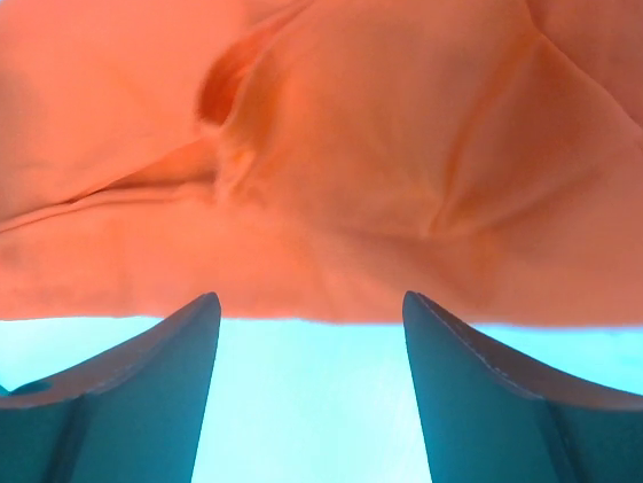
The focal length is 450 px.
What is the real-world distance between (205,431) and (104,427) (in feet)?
0.99

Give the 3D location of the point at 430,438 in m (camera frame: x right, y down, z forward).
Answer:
(0.030, 0.054, 0.120)

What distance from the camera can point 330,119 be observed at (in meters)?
0.20

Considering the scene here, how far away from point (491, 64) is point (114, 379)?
162mm

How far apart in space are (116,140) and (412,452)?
0.26 m

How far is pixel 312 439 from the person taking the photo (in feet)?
0.94

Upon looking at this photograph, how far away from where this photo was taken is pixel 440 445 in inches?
4.31

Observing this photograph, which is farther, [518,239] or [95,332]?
[95,332]

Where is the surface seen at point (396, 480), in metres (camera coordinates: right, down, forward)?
(0.045, 0.143, 0.263)

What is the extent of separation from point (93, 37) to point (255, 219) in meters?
0.15

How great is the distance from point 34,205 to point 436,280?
31.3 cm

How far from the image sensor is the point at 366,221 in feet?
0.70

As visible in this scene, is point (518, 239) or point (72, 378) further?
point (518, 239)

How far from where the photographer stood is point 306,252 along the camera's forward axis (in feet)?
0.77

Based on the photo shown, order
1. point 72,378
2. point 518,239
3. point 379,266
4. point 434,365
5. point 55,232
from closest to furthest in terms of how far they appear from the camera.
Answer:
point 72,378 < point 434,365 < point 518,239 < point 379,266 < point 55,232

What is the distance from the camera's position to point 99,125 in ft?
0.92

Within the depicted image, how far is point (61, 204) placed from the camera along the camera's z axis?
319mm

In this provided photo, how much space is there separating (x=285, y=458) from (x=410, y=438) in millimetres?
103

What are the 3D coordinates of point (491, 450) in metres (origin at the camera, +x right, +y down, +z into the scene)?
(0.030, 0.037, 0.078)

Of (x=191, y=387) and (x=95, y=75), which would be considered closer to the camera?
(x=191, y=387)

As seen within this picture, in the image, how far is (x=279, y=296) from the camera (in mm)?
255

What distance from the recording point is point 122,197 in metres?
0.28

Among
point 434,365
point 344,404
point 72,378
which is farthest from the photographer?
point 344,404
